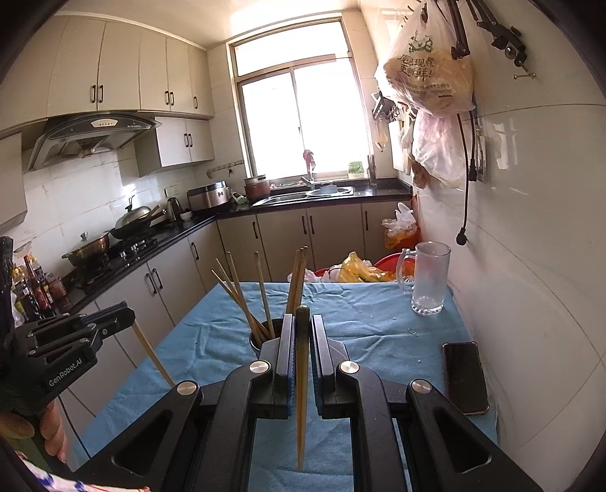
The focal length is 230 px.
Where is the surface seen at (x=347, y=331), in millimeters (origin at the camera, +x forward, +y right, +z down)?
(472, 104, 148)

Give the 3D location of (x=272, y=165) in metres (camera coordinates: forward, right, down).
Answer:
(2.098, -0.254, -0.920)

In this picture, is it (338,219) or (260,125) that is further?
(260,125)

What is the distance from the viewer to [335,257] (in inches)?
64.12

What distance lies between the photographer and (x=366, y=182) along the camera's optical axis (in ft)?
6.01

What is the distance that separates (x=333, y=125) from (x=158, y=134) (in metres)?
1.46

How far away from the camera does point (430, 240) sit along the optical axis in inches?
39.71

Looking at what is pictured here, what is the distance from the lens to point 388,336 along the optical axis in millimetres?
434

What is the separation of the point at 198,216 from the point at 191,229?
378mm

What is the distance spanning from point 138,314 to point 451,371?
1308mm

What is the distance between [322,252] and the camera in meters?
1.64

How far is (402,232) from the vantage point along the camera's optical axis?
1198 mm

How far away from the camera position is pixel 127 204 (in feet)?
4.59

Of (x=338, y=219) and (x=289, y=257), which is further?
(x=289, y=257)

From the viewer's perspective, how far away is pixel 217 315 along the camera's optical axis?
590 mm

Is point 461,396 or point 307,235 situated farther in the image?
point 307,235

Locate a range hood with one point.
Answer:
[95, 136]

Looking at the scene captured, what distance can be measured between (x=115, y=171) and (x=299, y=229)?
59.24 inches
